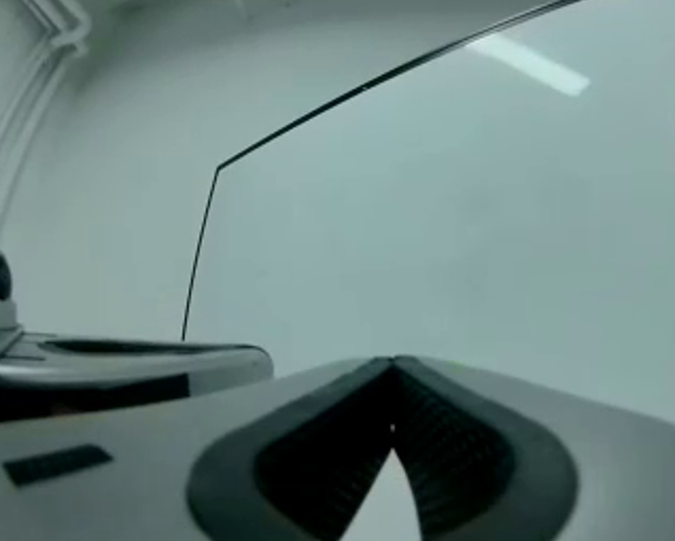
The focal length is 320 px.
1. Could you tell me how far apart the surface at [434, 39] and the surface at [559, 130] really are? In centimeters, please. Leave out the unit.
143.0
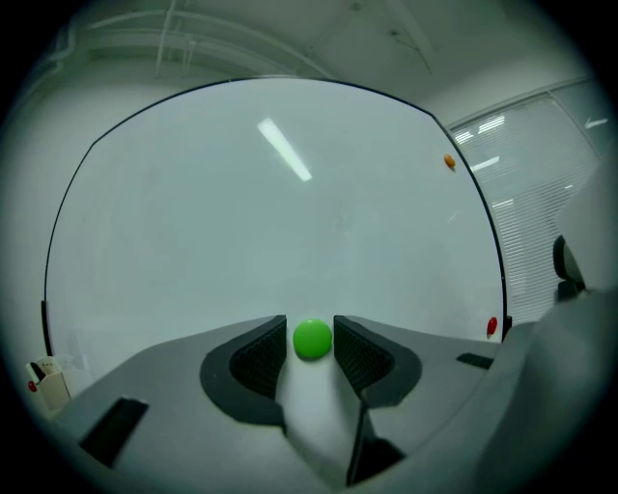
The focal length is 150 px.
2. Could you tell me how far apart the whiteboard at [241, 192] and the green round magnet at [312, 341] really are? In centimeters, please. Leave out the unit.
14.7
